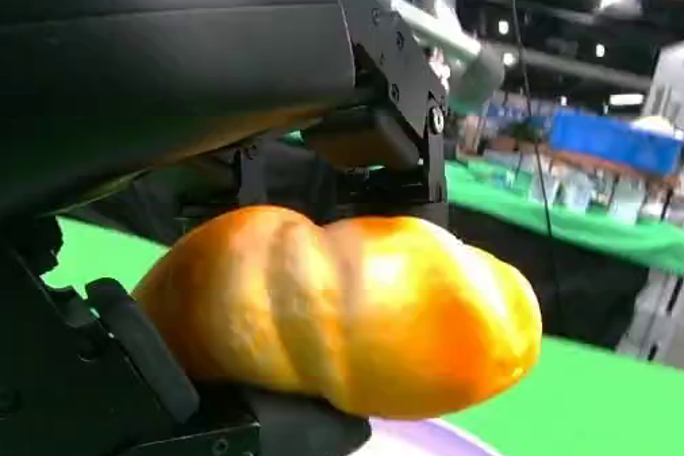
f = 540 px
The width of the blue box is 6.9 cm.
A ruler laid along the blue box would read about 23.4 cm.
